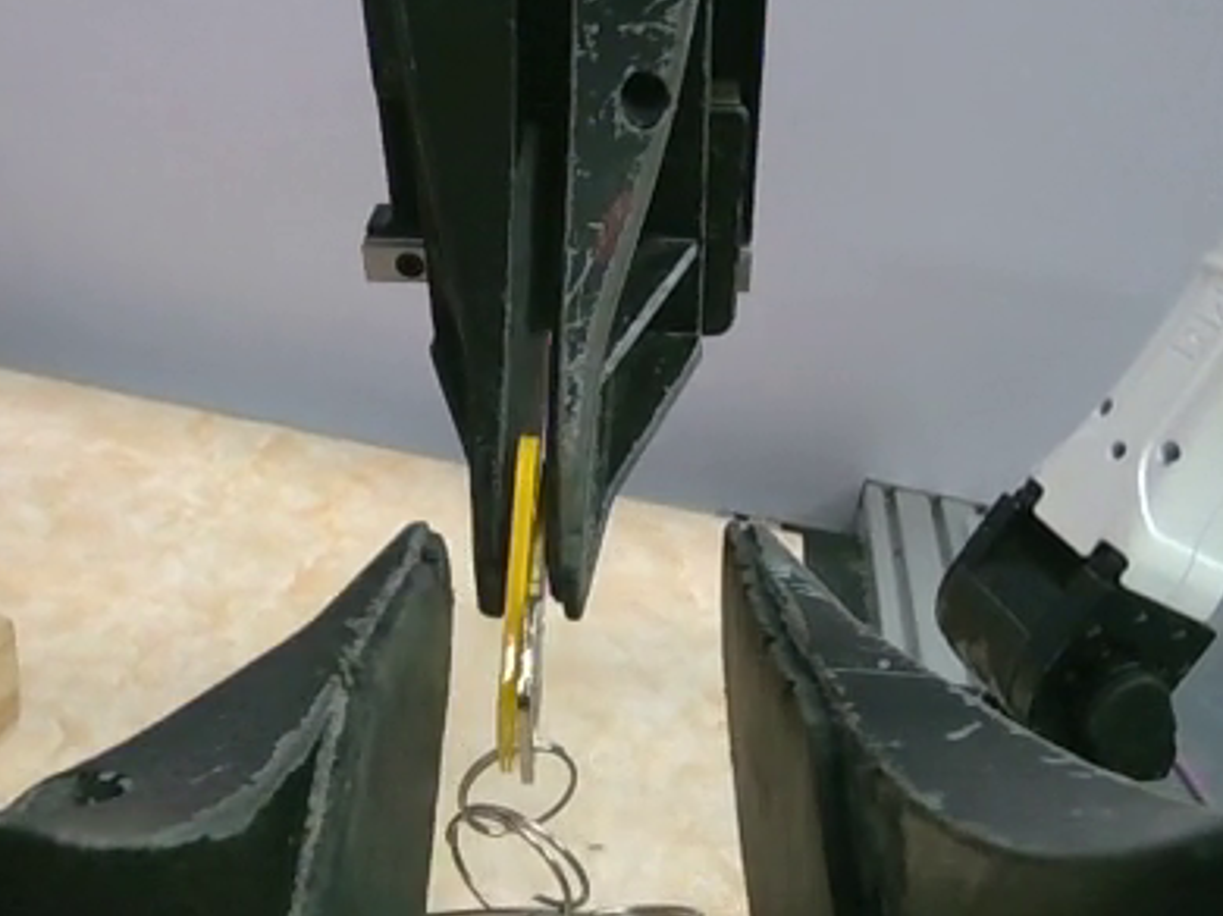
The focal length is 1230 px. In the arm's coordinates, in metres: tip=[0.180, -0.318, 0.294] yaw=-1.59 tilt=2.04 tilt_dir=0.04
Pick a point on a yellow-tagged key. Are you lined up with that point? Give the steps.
Yellow-tagged key: at (525, 534)
Spot straight below the gripper: below the picture
Gap right in the picture: about -0.008 m
Gap up in the picture: about 0.025 m
Picture right, in the arm's axes = (cos(yaw), sin(yaw)) = (cos(-1.59), sin(-1.59)) = (-0.019, -1.000)
Picture up, in the arm's axes = (-sin(yaw), cos(yaw)) = (1.000, -0.019)
Move = gap right * picture right + gap up * picture up = -0.008 * (-0.019, -1.000) + 0.025 * (1.000, -0.019) = (0.025, 0.008) m
Goal = tip + move = (0.180, -0.318) + (0.025, 0.008) = (0.205, -0.310) m
Length of the move = sqrt(0.025^2 + 0.008^2) = 0.026 m
Lined up (within 0.02 m)? 0.026 >= 0.02, so no
